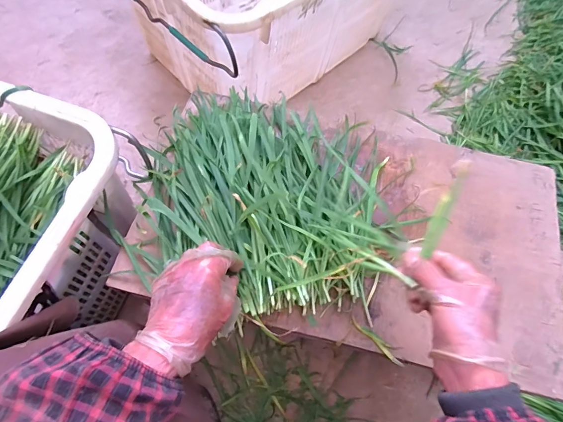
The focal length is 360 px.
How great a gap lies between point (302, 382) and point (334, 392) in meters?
0.063

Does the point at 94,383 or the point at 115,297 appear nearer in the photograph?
the point at 94,383

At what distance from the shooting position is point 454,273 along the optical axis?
36.3 cm

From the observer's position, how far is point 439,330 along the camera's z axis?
33.0 centimetres

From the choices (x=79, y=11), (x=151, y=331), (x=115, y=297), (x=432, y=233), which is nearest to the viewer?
(x=151, y=331)

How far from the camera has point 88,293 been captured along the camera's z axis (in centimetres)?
55.7

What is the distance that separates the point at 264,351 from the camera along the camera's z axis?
0.715 metres

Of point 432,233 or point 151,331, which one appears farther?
point 432,233

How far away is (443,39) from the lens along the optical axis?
1065 mm

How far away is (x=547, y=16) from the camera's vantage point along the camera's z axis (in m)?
1.043

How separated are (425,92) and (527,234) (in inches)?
22.14

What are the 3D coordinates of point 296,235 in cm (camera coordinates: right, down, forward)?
(1.9, 3.2, 46.7)

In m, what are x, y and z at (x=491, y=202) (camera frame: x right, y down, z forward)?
(0.328, -0.013, 0.571)

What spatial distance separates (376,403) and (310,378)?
0.128 metres

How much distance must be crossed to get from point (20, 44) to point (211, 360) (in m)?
0.924

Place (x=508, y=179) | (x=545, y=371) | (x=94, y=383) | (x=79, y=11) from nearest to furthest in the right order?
(x=94, y=383) → (x=545, y=371) → (x=508, y=179) → (x=79, y=11)

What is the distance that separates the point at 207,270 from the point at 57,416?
0.522 feet

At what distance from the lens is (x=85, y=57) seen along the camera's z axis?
0.960 meters

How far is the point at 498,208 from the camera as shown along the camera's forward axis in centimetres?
56.9

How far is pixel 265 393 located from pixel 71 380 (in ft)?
1.527

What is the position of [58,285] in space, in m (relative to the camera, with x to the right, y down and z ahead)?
(-0.291, 0.098, 0.477)

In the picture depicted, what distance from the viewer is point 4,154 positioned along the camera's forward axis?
1.615 feet
